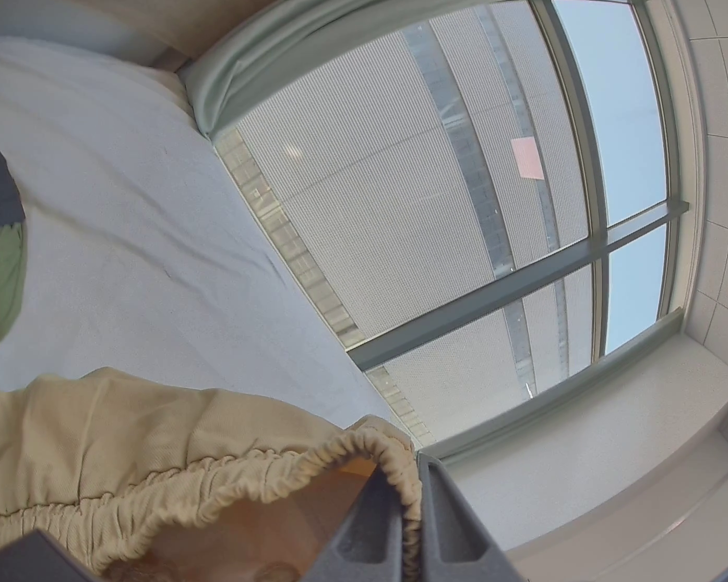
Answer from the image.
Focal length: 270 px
dist the surface at [215, 234] to the surface at [472, 239], in cm? Format: JSON
Answer: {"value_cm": 114.2}
Range to the surface at [201, 193], in cm? Format: JSON
Answer: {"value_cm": 75.9}
Compute the depth of the surface at [215, 234] in camera coordinates. Report lengths in cm. Format: JSON
Answer: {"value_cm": 75.9}
Let me know the depth of the surface at [594, 456]. Report lengths in cm. Format: JSON
Answer: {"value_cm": 117.8}
What's the as-the-crow-flies distance from the surface at [361, 350] to the surface at [594, 456], in cm? Format: JSON
Answer: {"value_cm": 171.7}
For this photo, is the surface at [361, 350] or the surface at [261, 91] closer to the camera? Format: JSON
Answer: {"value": "surface at [261, 91]"}
